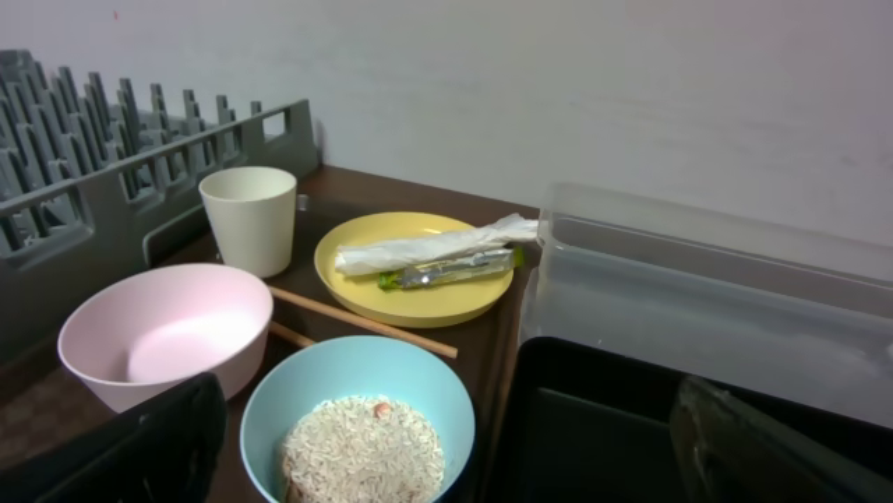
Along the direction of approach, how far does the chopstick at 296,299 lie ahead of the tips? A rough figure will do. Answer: 0.26 m in the pointing direction.
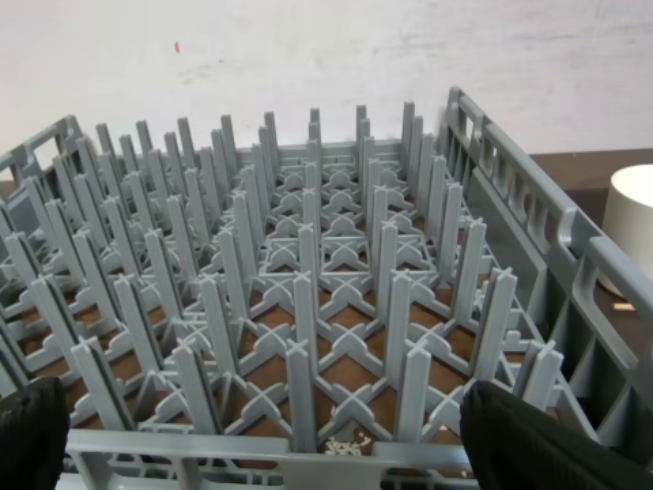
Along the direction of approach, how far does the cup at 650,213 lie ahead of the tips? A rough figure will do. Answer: 0.19 m in the pointing direction.
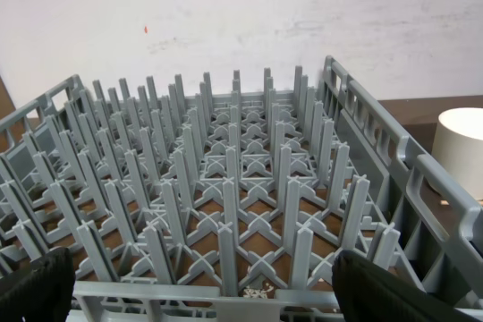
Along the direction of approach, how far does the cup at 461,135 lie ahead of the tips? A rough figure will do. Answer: 0.19 m in the pointing direction.
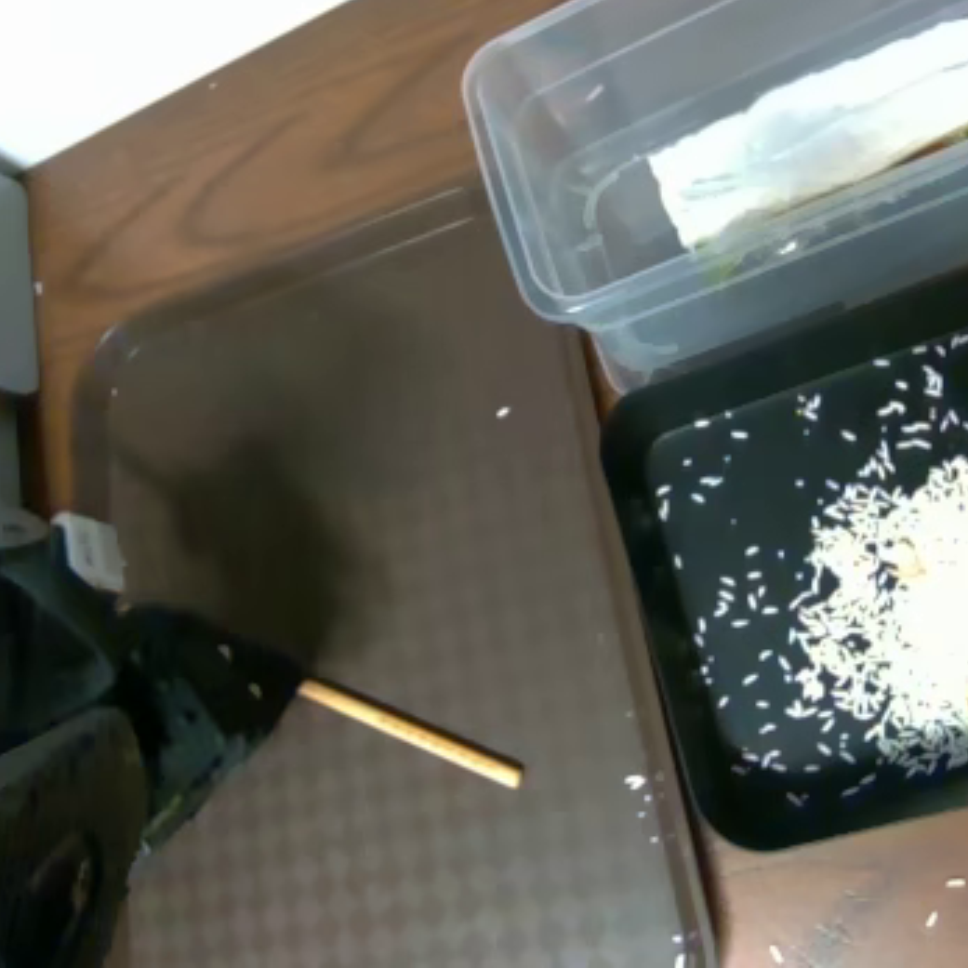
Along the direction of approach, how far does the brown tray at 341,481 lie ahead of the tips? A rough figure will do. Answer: 0.34 m in the pointing direction.
